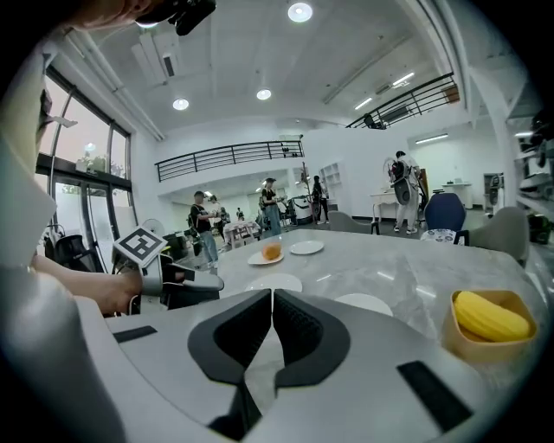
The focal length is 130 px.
point (264, 163) depth: 4.71 meters
viewer distance to point (348, 234): 0.63 meters
camera range to point (389, 226): 2.42 meters
direct distance point (348, 234)–point (264, 163): 4.84 meters
point (363, 208) distance from viewpoint: 3.23 meters
point (386, 189) to point (188, 287) depth separation: 2.23 meters
